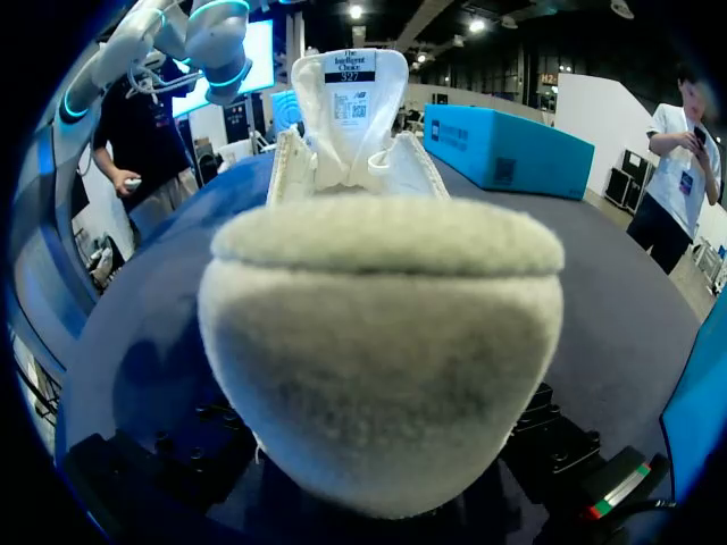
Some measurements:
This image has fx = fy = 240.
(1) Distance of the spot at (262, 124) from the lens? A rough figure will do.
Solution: 341 centimetres
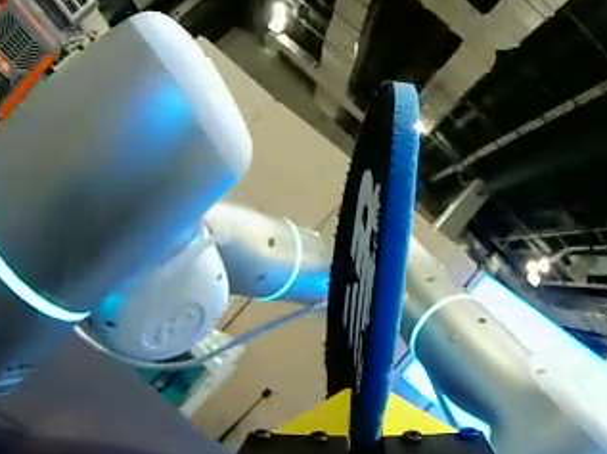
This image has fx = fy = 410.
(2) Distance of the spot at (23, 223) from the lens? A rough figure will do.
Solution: 13 centimetres
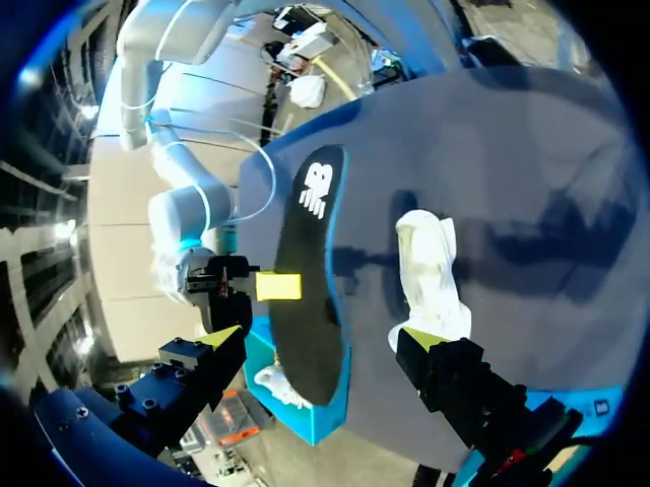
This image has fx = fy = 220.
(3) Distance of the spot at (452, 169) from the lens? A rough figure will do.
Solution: 32 centimetres
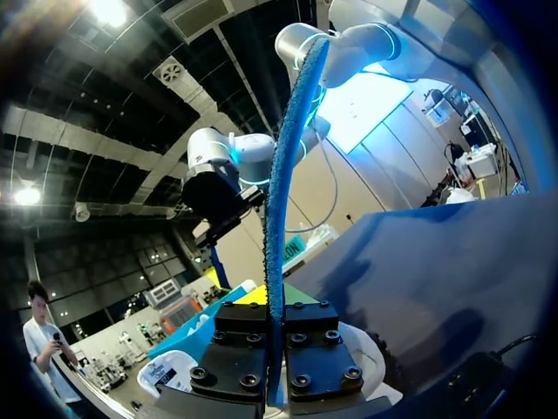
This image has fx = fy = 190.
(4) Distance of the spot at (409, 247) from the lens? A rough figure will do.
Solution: 32 centimetres
